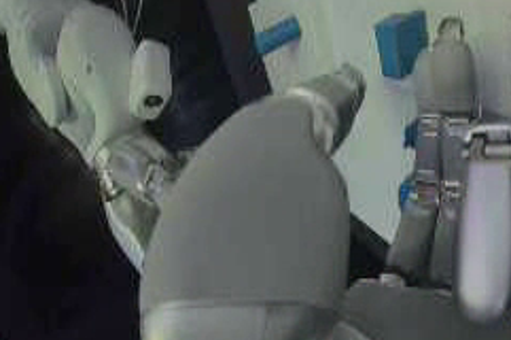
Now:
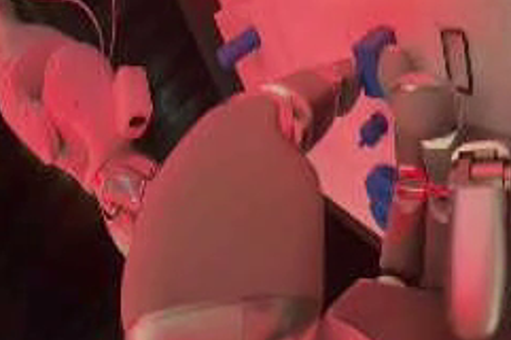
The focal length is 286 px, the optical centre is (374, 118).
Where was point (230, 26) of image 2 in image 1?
[265, 17]
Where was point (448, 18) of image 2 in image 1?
out of view
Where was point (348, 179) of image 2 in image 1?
[374, 189]
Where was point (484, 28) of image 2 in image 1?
out of view
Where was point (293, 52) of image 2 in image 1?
[337, 45]
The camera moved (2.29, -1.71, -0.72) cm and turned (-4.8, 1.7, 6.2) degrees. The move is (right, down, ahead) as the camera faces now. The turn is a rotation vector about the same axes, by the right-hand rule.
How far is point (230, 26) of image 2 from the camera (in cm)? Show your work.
In image 1: (265, 17)
Lens distortion: too large to triangulate
Depth: about 29.7 cm
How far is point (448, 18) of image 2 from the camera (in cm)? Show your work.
In image 1: out of view, so can't triangulate
Depth: about 10.7 cm
